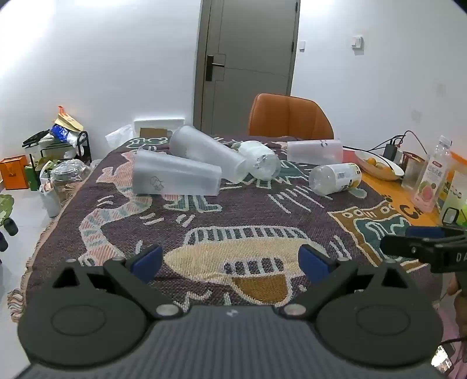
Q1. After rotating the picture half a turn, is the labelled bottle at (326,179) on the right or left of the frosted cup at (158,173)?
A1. left

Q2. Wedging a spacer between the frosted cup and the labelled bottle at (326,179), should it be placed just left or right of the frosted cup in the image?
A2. right

